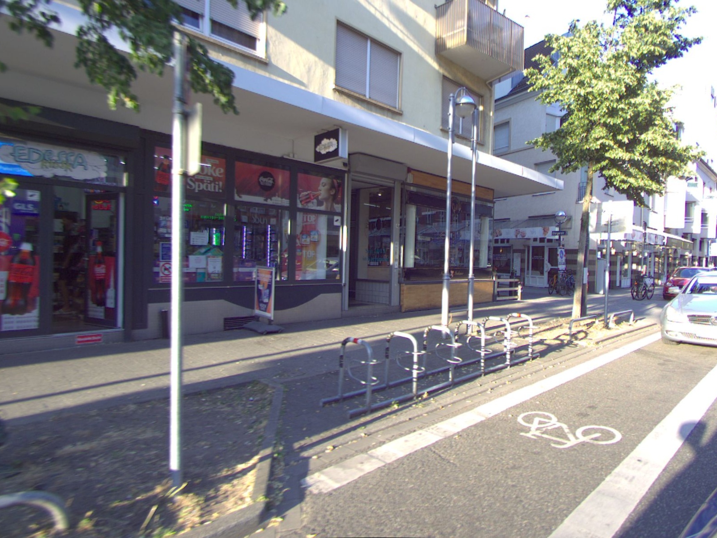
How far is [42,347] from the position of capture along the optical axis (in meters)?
6.44

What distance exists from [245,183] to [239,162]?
380 millimetres

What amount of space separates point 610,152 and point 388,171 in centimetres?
476

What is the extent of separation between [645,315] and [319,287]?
9.52 meters

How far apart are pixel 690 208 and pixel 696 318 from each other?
1461 inches

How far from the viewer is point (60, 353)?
6250 millimetres

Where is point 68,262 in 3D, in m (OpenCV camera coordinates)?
(-5.48, -0.13, 8.69)

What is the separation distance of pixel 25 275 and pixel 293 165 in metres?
4.77

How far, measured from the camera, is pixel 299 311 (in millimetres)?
9336

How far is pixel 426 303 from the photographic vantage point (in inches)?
477

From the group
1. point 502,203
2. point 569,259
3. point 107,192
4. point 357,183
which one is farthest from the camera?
point 502,203

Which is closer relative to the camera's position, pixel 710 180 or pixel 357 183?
pixel 357 183

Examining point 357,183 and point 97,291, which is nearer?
point 97,291

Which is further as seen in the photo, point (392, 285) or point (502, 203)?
point (502, 203)

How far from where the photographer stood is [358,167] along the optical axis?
10.0 meters

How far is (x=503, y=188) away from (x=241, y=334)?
10416 mm

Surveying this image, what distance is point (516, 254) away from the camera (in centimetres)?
2463

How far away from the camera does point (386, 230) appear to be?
11.9 meters

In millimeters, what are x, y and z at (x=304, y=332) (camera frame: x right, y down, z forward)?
(-983, 1128, 8255)

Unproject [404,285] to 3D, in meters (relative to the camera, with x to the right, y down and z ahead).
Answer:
(1.21, 0.42, 11.50)

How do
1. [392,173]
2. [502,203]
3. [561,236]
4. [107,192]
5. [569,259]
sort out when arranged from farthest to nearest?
1. [502,203]
2. [569,259]
3. [561,236]
4. [392,173]
5. [107,192]

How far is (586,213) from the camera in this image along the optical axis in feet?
33.1

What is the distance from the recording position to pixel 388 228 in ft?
38.6
